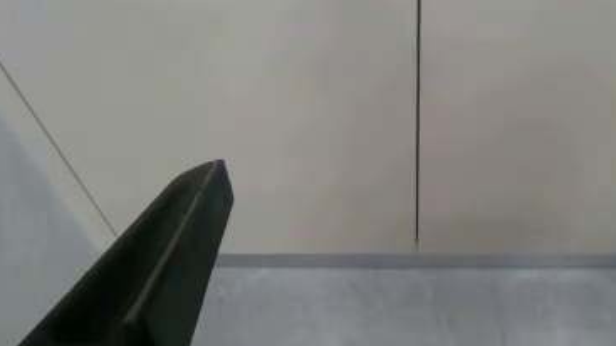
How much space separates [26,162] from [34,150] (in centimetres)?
1.6

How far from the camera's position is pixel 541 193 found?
600 millimetres

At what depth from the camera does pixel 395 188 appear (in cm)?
61.4

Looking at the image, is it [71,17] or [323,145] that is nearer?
[71,17]

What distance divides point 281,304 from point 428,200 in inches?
11.05

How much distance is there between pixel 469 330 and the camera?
0.722 meters

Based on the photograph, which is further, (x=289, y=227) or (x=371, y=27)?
(x=289, y=227)

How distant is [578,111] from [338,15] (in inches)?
9.91

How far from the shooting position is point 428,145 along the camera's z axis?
0.563m

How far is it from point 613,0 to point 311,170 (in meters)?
0.334

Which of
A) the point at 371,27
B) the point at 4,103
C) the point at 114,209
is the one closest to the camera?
the point at 371,27

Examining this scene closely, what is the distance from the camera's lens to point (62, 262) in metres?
0.671

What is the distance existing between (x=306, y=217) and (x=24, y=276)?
0.298 meters

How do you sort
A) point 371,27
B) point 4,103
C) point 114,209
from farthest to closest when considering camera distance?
point 114,209, point 4,103, point 371,27

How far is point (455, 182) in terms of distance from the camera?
0.600m

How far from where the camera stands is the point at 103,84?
542 millimetres

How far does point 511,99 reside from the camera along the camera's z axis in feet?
1.666

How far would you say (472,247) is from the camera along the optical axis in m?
0.683

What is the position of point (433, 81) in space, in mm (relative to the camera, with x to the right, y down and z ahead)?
(117, -85, 503)

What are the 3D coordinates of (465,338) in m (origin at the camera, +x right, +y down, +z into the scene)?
(0.213, 0.223, 0.713)

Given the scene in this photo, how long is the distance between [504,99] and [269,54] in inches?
8.74

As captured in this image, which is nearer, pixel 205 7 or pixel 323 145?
pixel 205 7

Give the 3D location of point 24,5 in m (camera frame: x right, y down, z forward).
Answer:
(-0.225, -0.134, 0.490)
